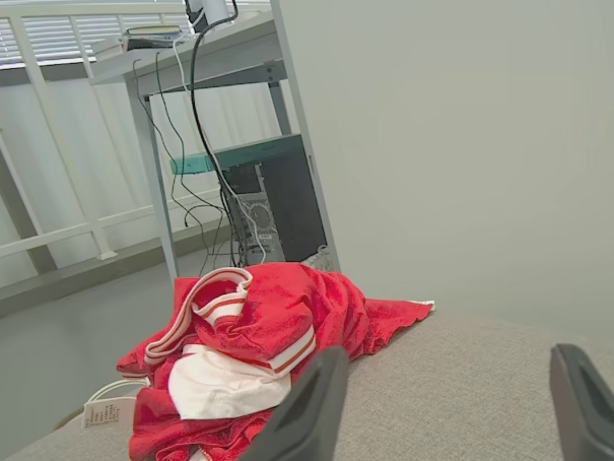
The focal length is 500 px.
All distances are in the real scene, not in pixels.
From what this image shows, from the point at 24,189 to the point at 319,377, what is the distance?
2585 mm

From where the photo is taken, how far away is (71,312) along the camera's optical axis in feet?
7.808

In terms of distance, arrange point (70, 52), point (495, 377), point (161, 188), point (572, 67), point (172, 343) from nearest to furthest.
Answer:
point (495, 377) → point (172, 343) → point (572, 67) → point (161, 188) → point (70, 52)

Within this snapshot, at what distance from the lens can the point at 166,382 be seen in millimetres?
413

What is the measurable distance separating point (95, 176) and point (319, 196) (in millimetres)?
1784

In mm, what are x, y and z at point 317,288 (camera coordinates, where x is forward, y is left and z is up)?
(451, -8, -51)

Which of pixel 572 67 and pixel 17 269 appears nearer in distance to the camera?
pixel 572 67

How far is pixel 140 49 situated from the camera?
146.1cm

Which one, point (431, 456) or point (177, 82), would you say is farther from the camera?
point (177, 82)

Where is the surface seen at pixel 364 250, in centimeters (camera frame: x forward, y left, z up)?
(99.6, -11.0, -3.6)

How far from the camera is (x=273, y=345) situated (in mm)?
359

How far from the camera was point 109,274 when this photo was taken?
2632 millimetres

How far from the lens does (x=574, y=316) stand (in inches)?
26.28

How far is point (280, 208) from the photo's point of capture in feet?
5.676

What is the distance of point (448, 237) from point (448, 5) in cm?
33.3

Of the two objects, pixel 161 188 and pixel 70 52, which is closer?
pixel 161 188

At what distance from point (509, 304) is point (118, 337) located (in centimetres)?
157.5

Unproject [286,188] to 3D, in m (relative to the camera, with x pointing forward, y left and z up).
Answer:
(1.730, 0.059, 0.132)

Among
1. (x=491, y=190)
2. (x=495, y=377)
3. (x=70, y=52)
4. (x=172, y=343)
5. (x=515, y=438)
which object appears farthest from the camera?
(x=70, y=52)

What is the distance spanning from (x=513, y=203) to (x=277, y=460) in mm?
704

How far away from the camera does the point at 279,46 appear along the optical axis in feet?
3.605

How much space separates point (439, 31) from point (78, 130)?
6.892 ft

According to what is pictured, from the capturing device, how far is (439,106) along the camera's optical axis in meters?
0.767
